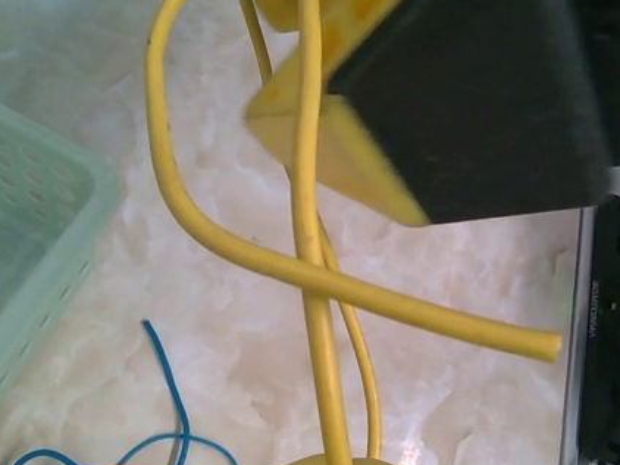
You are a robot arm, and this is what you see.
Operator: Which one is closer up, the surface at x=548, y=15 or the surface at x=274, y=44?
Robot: the surface at x=548, y=15
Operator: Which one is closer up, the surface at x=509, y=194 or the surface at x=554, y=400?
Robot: the surface at x=509, y=194
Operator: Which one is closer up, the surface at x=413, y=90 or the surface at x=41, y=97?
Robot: the surface at x=413, y=90
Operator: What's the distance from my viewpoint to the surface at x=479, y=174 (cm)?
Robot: 9.8 cm
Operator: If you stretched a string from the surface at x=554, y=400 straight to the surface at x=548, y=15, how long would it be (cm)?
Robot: 31.0 cm
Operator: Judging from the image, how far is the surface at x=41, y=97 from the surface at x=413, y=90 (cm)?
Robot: 30.3 cm
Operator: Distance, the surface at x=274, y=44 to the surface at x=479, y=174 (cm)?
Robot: 32.8 cm
